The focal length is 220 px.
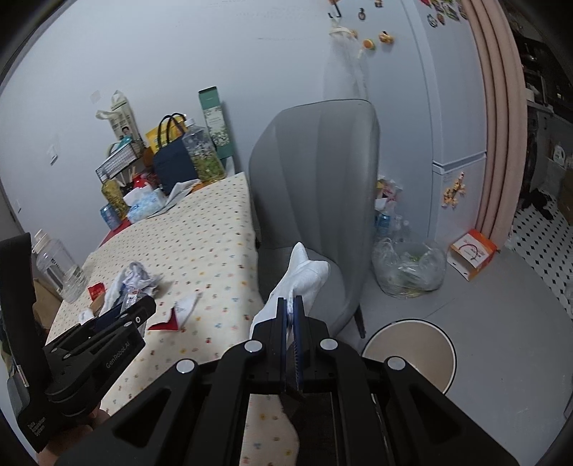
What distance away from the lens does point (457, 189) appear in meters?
0.74

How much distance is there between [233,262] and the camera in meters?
0.32

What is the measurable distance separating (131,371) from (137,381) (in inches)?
0.89

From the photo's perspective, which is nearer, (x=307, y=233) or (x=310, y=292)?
(x=310, y=292)

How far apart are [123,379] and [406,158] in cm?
117.8

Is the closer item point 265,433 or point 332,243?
point 265,433

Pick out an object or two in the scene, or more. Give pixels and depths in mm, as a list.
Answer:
- white face mask [304, 276]: 150 mm
- grey chair [322, 197]: 599 mm
- red-white wrapper [176, 315]: 256 mm
- orange box [473, 253]: 848 mm
- round open trash bin [412, 350]: 526 mm
- fridge [448, 108]: 523 mm

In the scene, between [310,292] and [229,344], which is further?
[229,344]

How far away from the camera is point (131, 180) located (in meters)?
0.80

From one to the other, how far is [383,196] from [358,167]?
801 millimetres

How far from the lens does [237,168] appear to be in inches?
42.03

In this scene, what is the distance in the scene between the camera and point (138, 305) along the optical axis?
0.16 meters

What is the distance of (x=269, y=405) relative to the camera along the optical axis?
7.13 inches

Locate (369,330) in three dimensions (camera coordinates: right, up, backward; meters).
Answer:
(0.374, -0.378, -0.885)

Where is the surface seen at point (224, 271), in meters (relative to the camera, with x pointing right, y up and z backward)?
(-0.089, -0.037, -0.310)

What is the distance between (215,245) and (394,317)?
872 mm

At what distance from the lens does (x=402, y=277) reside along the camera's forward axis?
0.89 metres

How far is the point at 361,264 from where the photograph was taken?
1.563 feet
